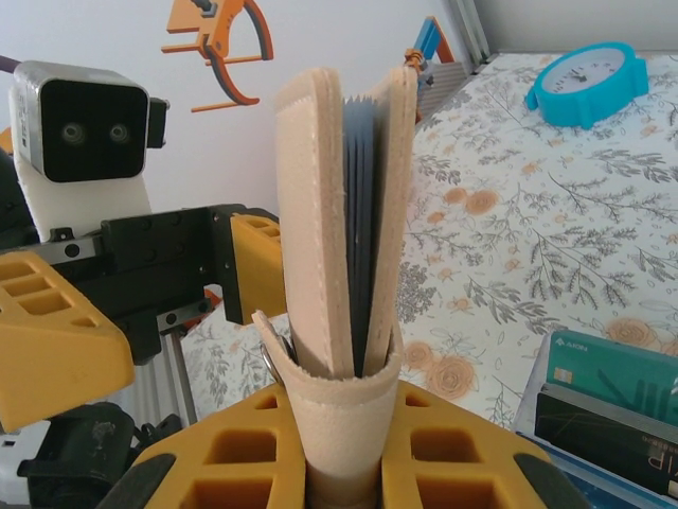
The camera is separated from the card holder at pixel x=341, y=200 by 5.7 cm.
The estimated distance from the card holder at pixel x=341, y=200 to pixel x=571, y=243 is 39.9 cm.
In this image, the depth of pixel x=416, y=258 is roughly 49.0 cm.
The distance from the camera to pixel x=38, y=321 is 11.4 cm.
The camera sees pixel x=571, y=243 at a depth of 39.2 cm.
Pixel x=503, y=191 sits 48.4 cm from the camera.
